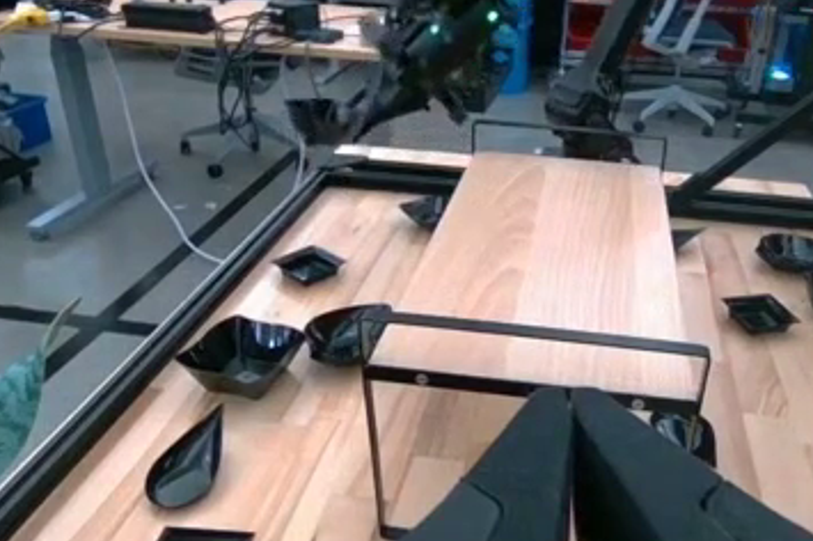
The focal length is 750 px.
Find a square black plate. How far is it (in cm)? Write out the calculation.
Location: (756, 310)
Edge pixels: (730, 317), (787, 311)
Size in the image = sqrt((787 - 730)^2 + (317 - 311)^2) = 57 px
Physical size ≈ 6.2 cm
Depth = focal length * physical size / size in the image = 750 * 6.2 / 57 = 81.6 cm
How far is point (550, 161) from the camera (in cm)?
76.7
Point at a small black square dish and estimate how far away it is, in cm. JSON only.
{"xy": [241, 351], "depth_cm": 66.5}
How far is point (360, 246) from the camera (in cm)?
90.7
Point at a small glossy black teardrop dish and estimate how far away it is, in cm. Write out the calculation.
Location: (186, 466)
Edge pixels: (155, 503), (222, 436)
Size in the image = sqrt((222 - 155)^2 + (503 - 436)^2) = 95 px
Physical size ≈ 6.7 cm
Depth = focal length * physical size / size in the image = 750 * 6.7 / 95 = 52.9 cm
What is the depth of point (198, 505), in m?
0.535
